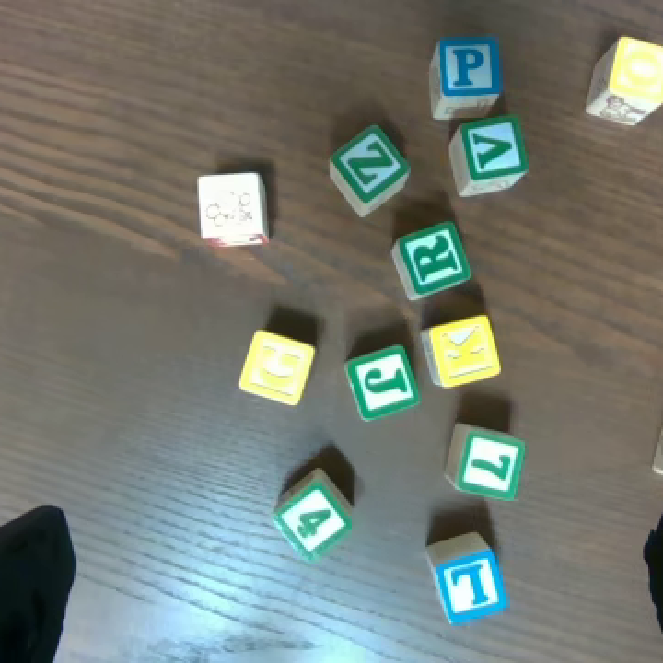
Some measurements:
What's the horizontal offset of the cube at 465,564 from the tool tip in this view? With respect to the gripper tips, the lateral displacement of the cube at 465,564 is 5 cm to the right.
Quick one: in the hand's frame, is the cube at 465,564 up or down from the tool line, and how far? For the arm to point straight at the cube at 465,564, its up/down shift in the gripper's own frame is 16 cm down.
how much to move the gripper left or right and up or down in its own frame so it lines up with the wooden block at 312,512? The alignment correction needed for the wooden block at 312,512 in the end effector's frame is 2 cm to the left and 13 cm down.
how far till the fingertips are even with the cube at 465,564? Ignoring sideways offset, the cube at 465,564 is ahead of the fingertips along the gripper's axis by 14 cm.
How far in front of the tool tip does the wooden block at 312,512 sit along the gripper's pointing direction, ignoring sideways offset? Moving straight along its axis, the tool tip reaches the level of the wooden block at 312,512 after 15 cm.
